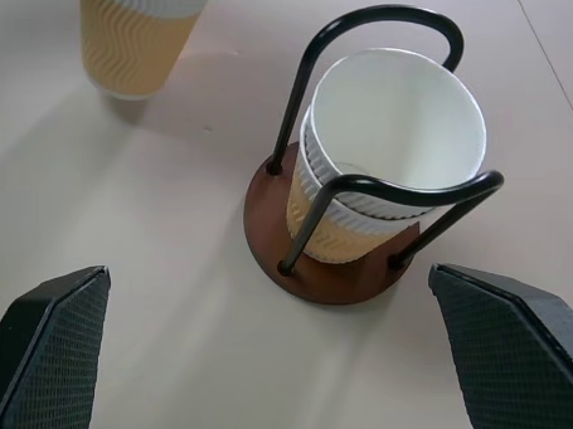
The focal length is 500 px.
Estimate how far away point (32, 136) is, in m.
0.314
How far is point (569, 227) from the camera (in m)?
0.320
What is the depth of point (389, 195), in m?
0.178
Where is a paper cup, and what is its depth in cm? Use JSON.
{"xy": [139, 19], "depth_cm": 24.7}
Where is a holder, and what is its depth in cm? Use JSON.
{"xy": [309, 279], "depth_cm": 28.3}
